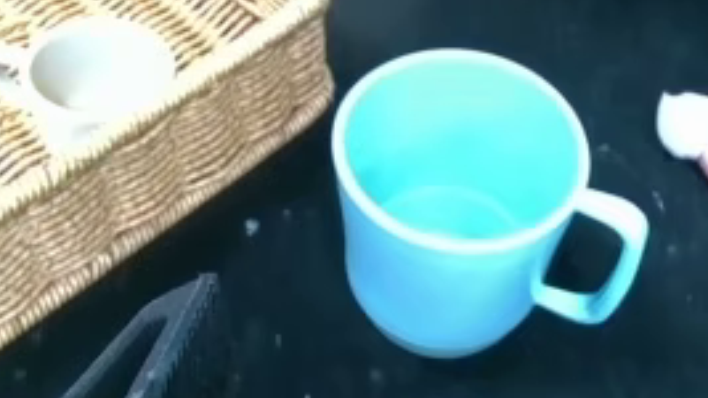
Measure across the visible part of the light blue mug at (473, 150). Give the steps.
Actual span ≈ 9.7 cm
Edge pixels: (449, 50), (516, 323)
Span in the image = √((516 - 449)² + (323 - 50)²) = 281 px
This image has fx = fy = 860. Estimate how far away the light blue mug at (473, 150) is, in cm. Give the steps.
Distance from the camera = focal length · actual span / span in the image = 860 · 9.7 / 281 = 29.7 cm
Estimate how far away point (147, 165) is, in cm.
31.4
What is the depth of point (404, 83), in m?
0.28
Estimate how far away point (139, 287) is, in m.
0.34
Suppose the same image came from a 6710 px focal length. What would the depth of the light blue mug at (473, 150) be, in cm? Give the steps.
Distance from the camera = focal length · actual span / span in the image = 6710 · 9.7 / 281 = 231.6 cm
